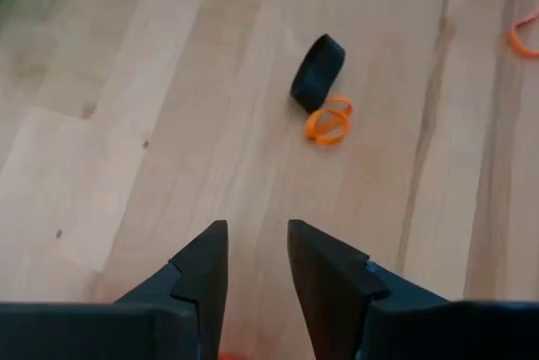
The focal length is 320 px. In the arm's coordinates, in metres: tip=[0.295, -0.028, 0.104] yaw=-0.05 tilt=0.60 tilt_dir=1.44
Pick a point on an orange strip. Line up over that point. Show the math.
Orange strip: at (316, 130)
Going straight down, the gripper lands at: (234, 252)
Gap right in the image: about 0.058 m
Gap up in the image: about 0.083 m
Image right, in the arm's axes = (cos(yaw), sin(yaw)) = (cos(-0.05), sin(-0.05)) = (0.999, -0.050)
Image up, in the arm's axes = (-sin(yaw), cos(yaw)) = (0.050, 0.999)
Move = gap right * image right + gap up * image up = 0.058 * (0.999, -0.050) + 0.083 * (0.050, 0.999) = (0.062, 0.080) m
Goal = tip + move = (0.295, -0.028) + (0.062, 0.080) = (0.357, 0.052) m
Distance to move = sqrt(0.062^2 + 0.080^2) = 0.101 m
Lined up to begin with (within 0.02 m)? 0.101 >= 0.02, so no
